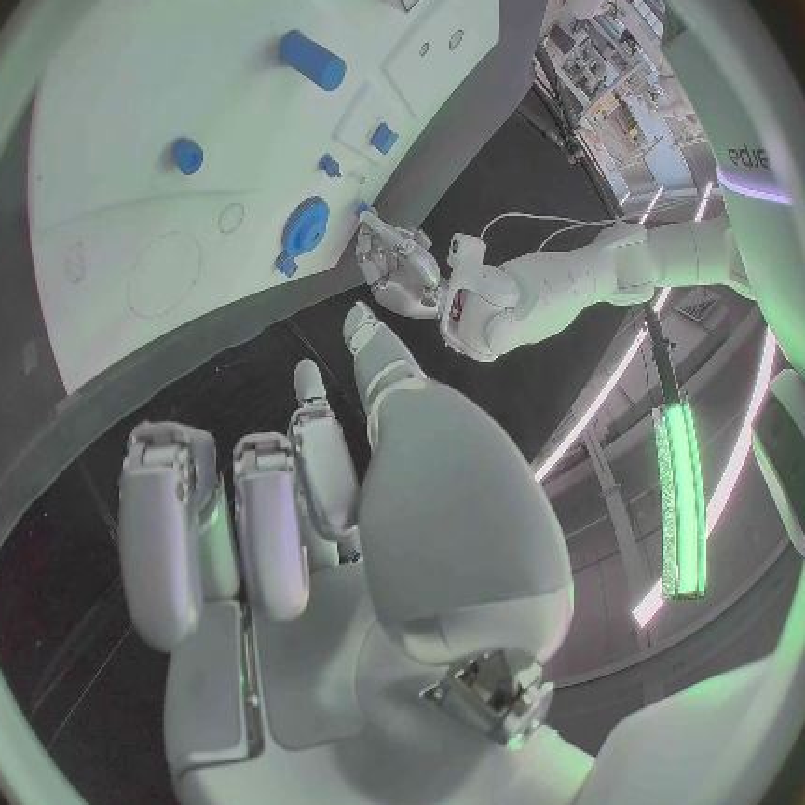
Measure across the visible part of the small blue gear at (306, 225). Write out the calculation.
Physical size: about 7.8 cm
Edges: (276, 265), (325, 202)
Size in pixels = sqrt((325 - 276)^2 + (265 - 202)^2) = 80 px
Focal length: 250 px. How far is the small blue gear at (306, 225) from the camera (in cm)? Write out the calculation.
Distance from the camera = focal length * physical size / size in pixels = 250 * 7.8 / 80 = 24.4 cm
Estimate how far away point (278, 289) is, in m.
0.316
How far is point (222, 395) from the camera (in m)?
0.708
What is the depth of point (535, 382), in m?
1.096
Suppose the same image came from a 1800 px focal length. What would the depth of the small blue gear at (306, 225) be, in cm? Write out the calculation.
Distance from the camera = focal length * physical size / size in pixels = 1800 * 7.8 / 80 = 175.5 cm
